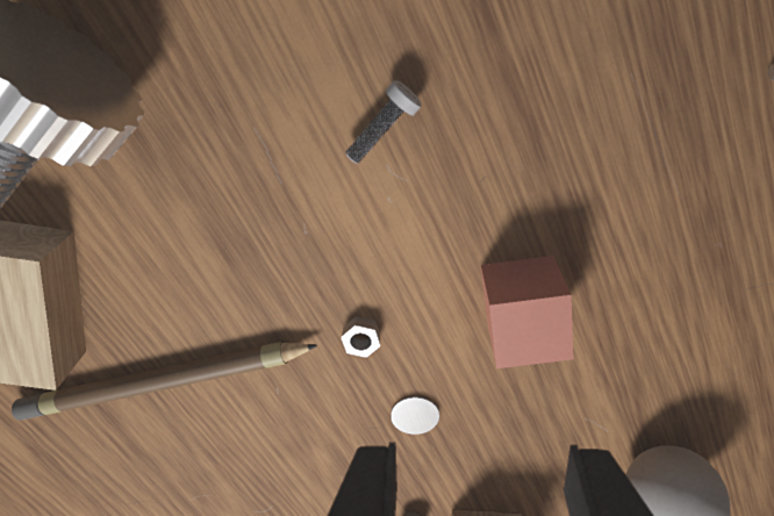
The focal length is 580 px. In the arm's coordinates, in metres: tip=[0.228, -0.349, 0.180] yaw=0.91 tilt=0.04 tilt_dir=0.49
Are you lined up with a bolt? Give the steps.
Bolt: at (384, 120)
Spot straight below the gripper: (449, 233)
Error right in the picture: about -0.022 m
Error up in the picture: about 0.044 m
Picture right, in the arm's axes = (cos(yaw), sin(yaw)) = (cos(0.91), sin(0.91)) = (0.614, 0.790)
Picture up, in the arm's axes = (-sin(yaw), cos(yaw)) = (-0.790, 0.614)
Move = error right * picture right + error up * picture up = -0.022 * (0.614, 0.790) + 0.044 * (-0.790, 0.614) = (-0.048, 0.010) m
New position = tip + move = (0.228, -0.349) + (-0.048, 0.010) = (0.180, -0.339) m
Length of the move = sqrt((-0.048)^2 + 0.010^2) = 0.049 m
Lined up (within 0.02 m)? 0.049 >= 0.02, so no
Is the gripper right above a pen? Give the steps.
Pen: at (158, 379)
Spot straight below the gripper: (449, 233)
Error right in the picture: about -0.111 m
Error up in the picture: about -0.057 m
Picture right, in the arm's axes = (cos(yaw), sin(yaw)) = (cos(0.91), sin(0.91)) = (0.614, 0.790)
Picture up, in the arm's axes = (-sin(yaw), cos(yaw)) = (-0.790, 0.614)
Move = error right * picture right + error up * picture up = -0.111 * (0.614, 0.790) + (-0.057) * (-0.790, 0.614) = (-0.023, -0.123) m
New position = tip + move = (0.228, -0.349) + (-0.023, -0.123) = (0.205, -0.472) m
Length of the move = sqrt((-0.023)^2 + (-0.123)^2) = 0.125 m
Lined up (within 0.02 m)? 0.125 >= 0.02, so no
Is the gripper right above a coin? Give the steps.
Coin: at (415, 414)
Spot straight below the gripper: (449, 233)
Error right in the picture: about -0.013 m
Error up in the picture: about -0.082 m
Picture right, in the arm's axes = (cos(yaw), sin(yaw)) = (cos(0.91), sin(0.91)) = (0.614, 0.790)
Picture up, in the arm's axes = (-sin(yaw), cos(yaw)) = (-0.790, 0.614)
Move = error right * picture right + error up * picture up = -0.013 * (0.614, 0.790) + (-0.082) * (-0.790, 0.614) = (0.057, -0.061) m
New position = tip + move = (0.228, -0.349) + (0.057, -0.061) = (0.285, -0.410) m
Length of the move = sqrt(0.057^2 + (-0.061)^2) = 0.083 m
Lined up (within 0.02 m)? 0.083 >= 0.02, so no
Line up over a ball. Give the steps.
Ball: at (679, 482)
Spot straight below the gripper: (449, 233)
Error right in the picture: about 0.088 m
Error up in the picture: about -0.094 m
Picture right, in the arm's axes = (cos(yaw), sin(yaw)) = (cos(0.91), sin(0.91)) = (0.614, 0.790)
Picture up, in the arm's axes = (-sin(yaw), cos(yaw)) = (-0.790, 0.614)
Move = error right * picture right + error up * picture up = 0.088 * (0.614, 0.790) + (-0.094) * (-0.790, 0.614) = (0.128, 0.012) m
New position = tip + move = (0.228, -0.349) + (0.128, 0.012) = (0.356, -0.337) m
Length of the move = sqrt(0.128^2 + 0.012^2) = 0.129 m
Lined up before moving (within 0.02 m)? 0.129 >= 0.02, so no
